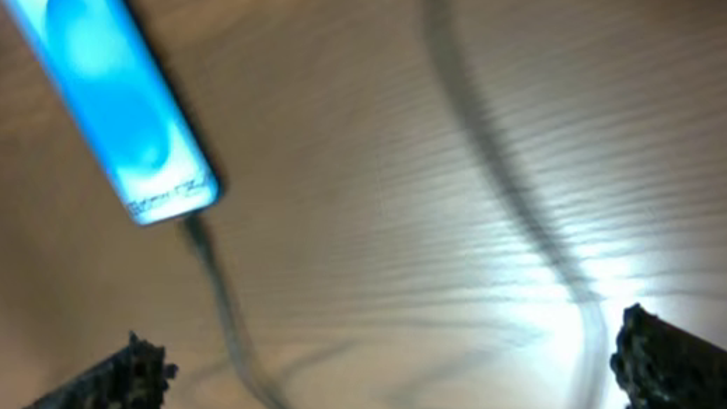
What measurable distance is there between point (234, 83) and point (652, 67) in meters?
0.171

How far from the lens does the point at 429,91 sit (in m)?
0.177

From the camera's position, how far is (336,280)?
24.3cm

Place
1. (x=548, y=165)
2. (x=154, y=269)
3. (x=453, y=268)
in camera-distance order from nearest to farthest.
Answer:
1. (x=548, y=165)
2. (x=453, y=268)
3. (x=154, y=269)

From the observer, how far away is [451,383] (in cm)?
24.0

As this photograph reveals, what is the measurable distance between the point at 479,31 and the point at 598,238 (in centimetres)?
9.1

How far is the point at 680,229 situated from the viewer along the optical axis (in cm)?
15.9

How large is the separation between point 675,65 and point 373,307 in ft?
0.553

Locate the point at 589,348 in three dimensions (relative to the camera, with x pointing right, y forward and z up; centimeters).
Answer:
(9.8, 19.5, -6.2)

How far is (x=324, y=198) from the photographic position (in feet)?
0.730

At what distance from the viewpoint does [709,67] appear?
13.6 cm

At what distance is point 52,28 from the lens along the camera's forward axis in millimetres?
235

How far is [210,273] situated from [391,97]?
0.172 m

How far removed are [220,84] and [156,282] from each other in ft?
0.550

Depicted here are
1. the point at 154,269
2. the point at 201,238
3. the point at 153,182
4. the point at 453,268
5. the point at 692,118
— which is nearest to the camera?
the point at 692,118

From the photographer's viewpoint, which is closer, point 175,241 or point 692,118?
point 692,118

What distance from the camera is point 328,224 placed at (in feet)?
0.751

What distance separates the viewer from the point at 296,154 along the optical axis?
0.219 metres

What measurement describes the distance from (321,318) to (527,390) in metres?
0.115

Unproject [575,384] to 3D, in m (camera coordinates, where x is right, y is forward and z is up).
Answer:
(0.097, 0.207, -0.083)

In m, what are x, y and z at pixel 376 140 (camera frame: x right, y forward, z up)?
(0.006, 0.197, 0.028)

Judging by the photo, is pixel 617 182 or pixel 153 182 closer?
pixel 617 182
